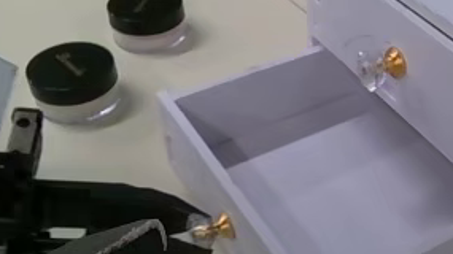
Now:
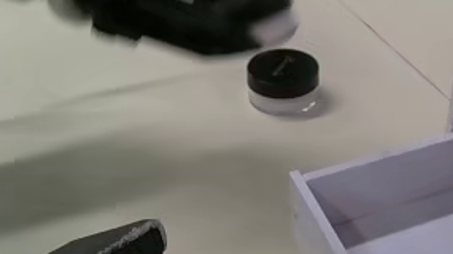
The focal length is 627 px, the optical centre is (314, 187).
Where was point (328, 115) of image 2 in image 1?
[198, 48]
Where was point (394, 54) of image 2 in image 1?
out of view
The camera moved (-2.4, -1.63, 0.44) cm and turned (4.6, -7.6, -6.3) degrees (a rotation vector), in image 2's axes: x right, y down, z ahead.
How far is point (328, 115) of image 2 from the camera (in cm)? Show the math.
In image 1: (198, 48)
Lens distortion: small
Corrected for the turn = (198, 48) rotated by (-4.6, 7.6, 6.3) degrees = (296, 95)
Parallax in x = 296 - 328 = -32 px
Pixels from centre = 296 - 314 = -18 px
Depth = (focal length * move right - pixels from centre * move ahead) / parallax = (627 * (-2.4) - (-18) * 0.44) / (-32) = (-1504.8 - (-7.92)) / (-32) = -1496.88 / (-32) = 46.8 cm
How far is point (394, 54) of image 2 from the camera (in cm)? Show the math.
In image 1: out of view, so can't triangulate
Estimated depth ~ 54.0 cm
